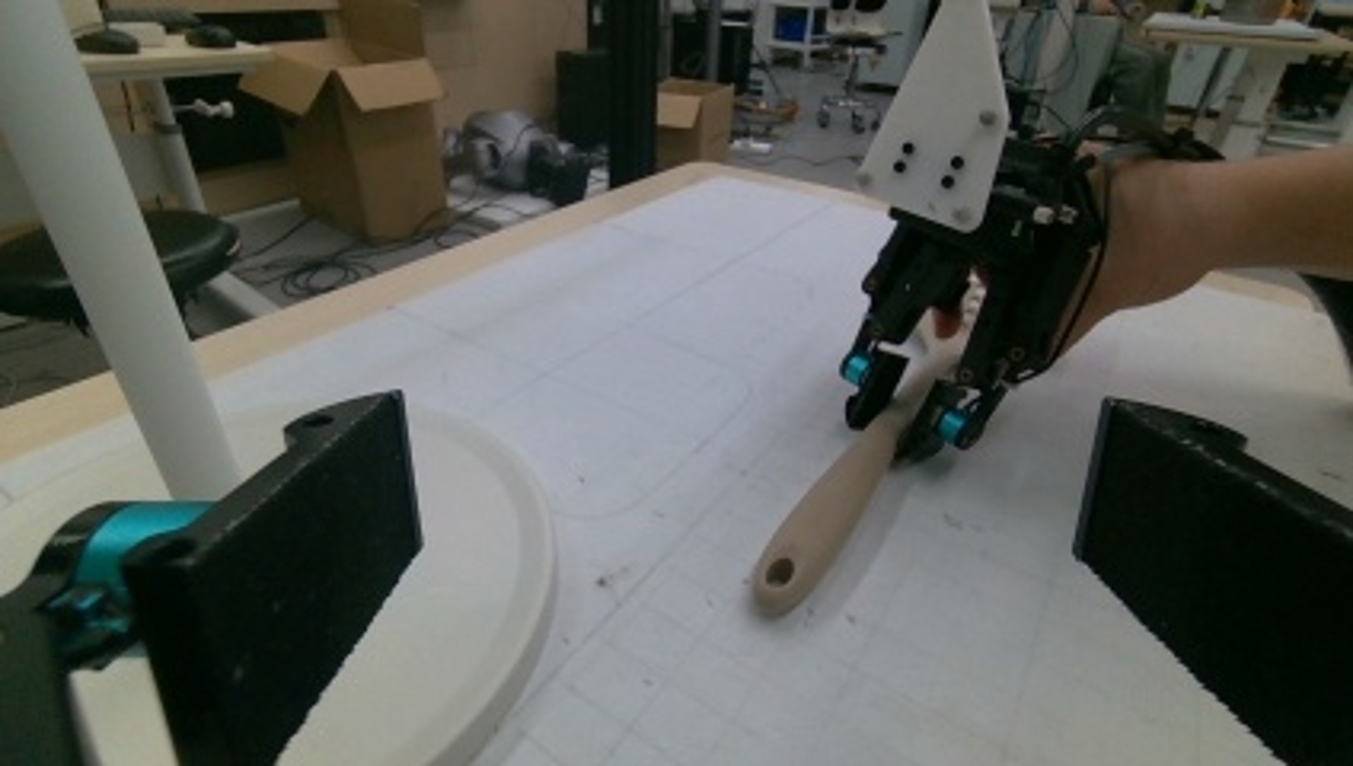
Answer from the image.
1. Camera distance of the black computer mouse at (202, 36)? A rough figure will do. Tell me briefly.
Roughly 1.37 m.
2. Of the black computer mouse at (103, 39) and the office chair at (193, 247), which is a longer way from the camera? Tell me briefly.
It's the black computer mouse.
